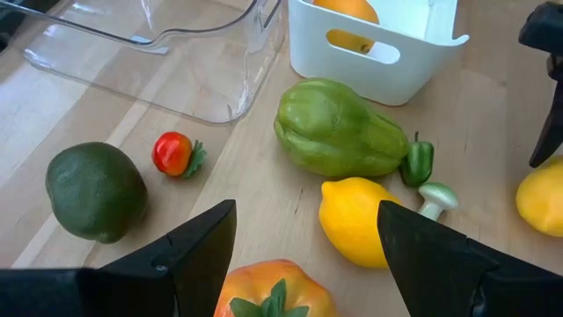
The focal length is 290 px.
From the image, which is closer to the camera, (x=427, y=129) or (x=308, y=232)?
(x=308, y=232)

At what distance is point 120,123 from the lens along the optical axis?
0.798ft

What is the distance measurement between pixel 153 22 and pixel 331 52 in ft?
0.65

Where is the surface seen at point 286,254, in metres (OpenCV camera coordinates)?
(0.002, 0.066, 0.205)

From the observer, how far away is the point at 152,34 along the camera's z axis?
290mm

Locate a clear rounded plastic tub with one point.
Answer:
(184, 84)

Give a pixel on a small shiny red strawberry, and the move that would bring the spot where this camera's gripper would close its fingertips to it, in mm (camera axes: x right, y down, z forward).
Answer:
(172, 153), offset (-90, -25, 96)

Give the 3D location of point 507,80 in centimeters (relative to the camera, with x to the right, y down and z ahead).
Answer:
(23.0, -8.4, 29.1)

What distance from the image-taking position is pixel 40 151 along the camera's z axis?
22.8 centimetres

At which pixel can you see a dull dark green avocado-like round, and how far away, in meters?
(95, 191), 0.173 meters

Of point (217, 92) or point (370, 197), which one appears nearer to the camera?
point (370, 197)

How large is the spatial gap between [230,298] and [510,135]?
11.07 inches

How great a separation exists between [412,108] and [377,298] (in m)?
0.17

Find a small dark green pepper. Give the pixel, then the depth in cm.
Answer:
(418, 162), 21.9 cm

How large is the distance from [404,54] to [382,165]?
0.08 meters

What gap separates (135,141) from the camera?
237 mm

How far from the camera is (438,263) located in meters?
0.07

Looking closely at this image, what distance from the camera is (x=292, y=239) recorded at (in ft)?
0.69

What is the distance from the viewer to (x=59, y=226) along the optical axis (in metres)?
0.20

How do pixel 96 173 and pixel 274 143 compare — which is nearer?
pixel 96 173

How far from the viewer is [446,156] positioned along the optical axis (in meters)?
0.25

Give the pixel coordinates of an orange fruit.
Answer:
(347, 9)
